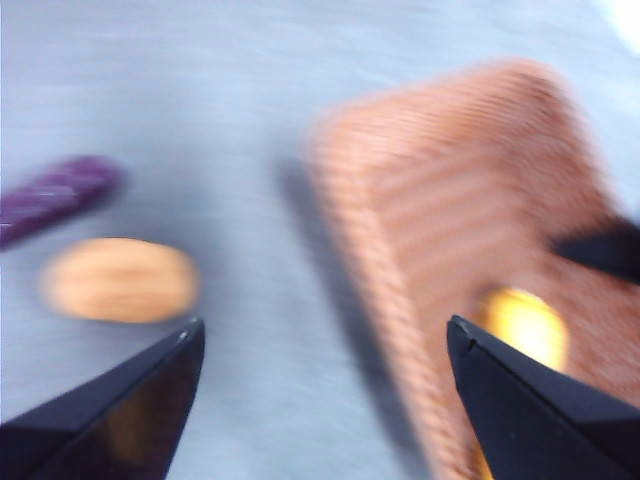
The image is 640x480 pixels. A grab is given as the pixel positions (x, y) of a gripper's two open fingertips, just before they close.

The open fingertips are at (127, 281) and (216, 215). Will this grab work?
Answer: No

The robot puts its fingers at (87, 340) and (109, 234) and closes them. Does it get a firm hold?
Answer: Yes

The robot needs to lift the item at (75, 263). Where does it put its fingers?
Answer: [[120, 340], [132, 238]]

